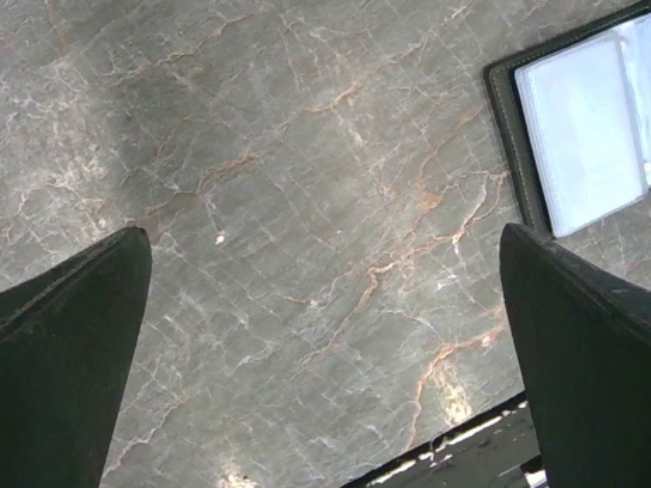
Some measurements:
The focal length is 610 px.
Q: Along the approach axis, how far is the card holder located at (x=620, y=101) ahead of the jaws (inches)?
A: 5.7 in.
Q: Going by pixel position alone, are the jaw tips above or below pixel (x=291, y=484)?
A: Above.
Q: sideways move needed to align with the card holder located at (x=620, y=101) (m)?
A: Right: 0.155 m.
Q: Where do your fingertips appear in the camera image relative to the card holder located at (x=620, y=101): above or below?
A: Below.
